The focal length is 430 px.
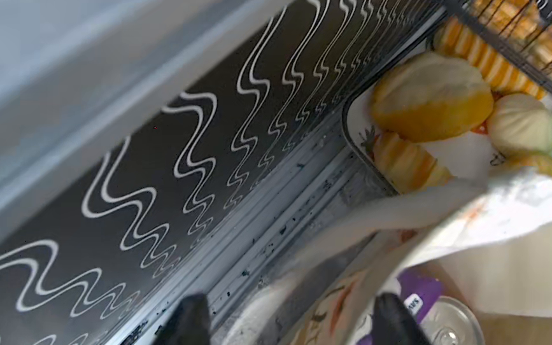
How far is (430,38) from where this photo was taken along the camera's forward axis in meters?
0.51

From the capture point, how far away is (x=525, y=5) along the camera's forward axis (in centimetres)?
51.8

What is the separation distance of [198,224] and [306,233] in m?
0.12

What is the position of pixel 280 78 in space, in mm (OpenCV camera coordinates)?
(3, -54, 252)

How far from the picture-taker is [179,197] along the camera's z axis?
26.8cm

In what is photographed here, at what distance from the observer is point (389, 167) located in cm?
45.6

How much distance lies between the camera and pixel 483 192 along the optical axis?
15.5 centimetres

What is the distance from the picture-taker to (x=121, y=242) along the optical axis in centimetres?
24.4

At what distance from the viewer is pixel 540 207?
0.16 metres

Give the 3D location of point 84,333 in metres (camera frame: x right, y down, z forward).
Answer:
(-0.136, 0.102, 0.342)

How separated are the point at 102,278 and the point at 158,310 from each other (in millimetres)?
196

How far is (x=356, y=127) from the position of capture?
1.574 ft

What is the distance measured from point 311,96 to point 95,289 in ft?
0.67

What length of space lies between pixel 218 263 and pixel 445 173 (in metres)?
0.25

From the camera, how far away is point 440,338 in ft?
1.05

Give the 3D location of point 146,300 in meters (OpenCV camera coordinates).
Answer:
(-0.124, 0.108, 0.450)

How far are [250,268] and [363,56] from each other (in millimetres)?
229
